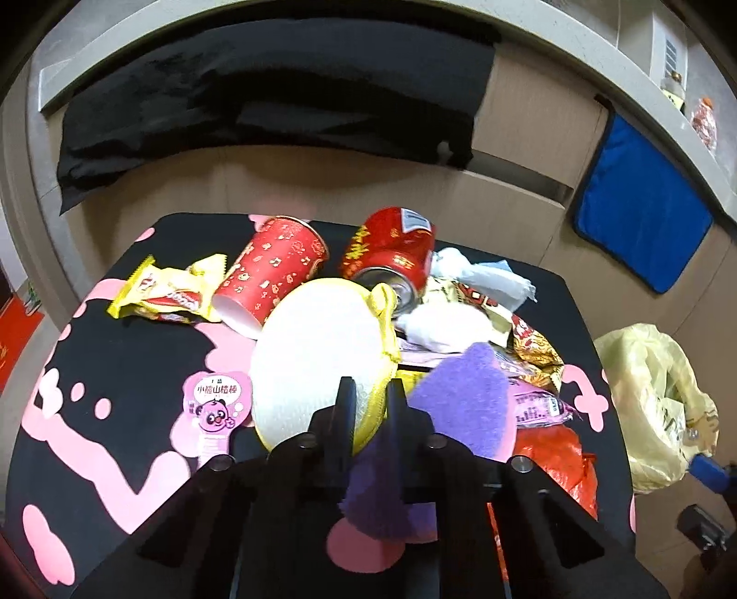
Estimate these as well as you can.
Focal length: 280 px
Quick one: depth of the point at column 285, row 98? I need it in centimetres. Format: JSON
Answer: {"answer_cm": 20.9}
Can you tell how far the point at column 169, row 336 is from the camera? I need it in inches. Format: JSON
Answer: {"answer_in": 7.7}
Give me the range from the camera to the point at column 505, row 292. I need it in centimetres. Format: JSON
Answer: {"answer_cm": 21.2}
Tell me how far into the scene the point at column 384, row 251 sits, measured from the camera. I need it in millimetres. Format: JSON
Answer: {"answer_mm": 210}
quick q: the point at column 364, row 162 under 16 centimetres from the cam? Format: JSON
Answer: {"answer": false}
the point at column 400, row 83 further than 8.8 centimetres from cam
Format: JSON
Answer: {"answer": true}
